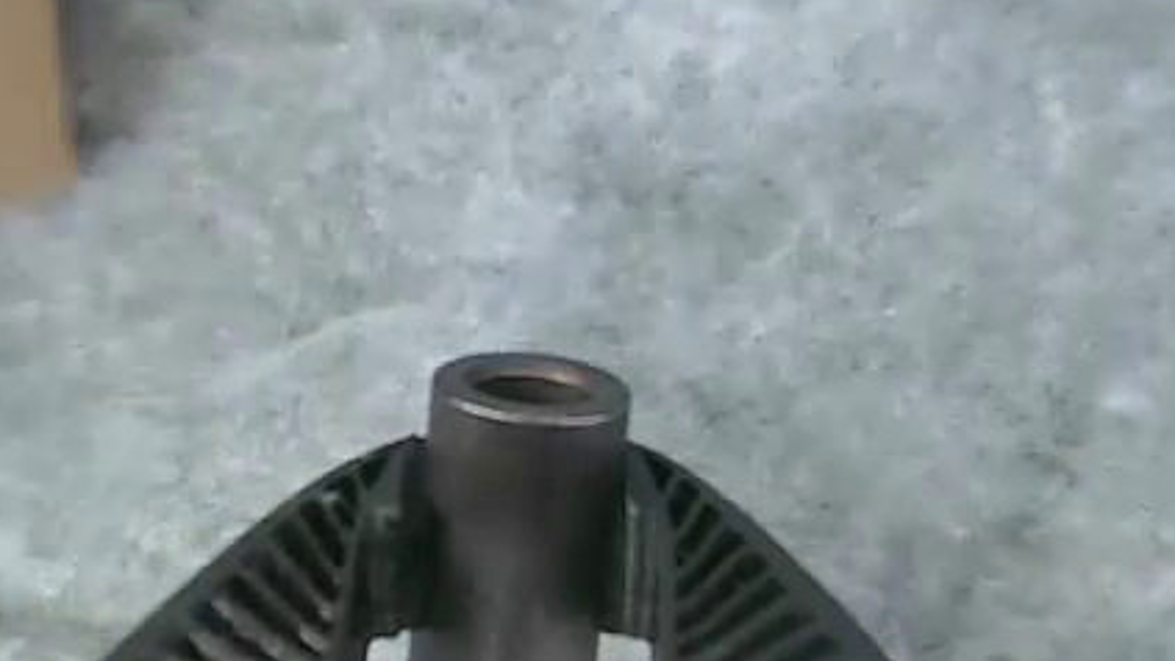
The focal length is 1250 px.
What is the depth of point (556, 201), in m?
0.152
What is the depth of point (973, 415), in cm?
15.1
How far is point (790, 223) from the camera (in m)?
0.151
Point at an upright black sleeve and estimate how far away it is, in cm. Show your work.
Location: (515, 556)
Edge pixels: (438, 553), (610, 566)
Size in the image = sqrt((610 - 438)^2 + (566 - 553)^2) = 172 px
Actual size ≈ 1.7 cm
Distance from the camera = focal length * actual size / size in the image = 1250 * 1.7 / 172 = 12.4 cm
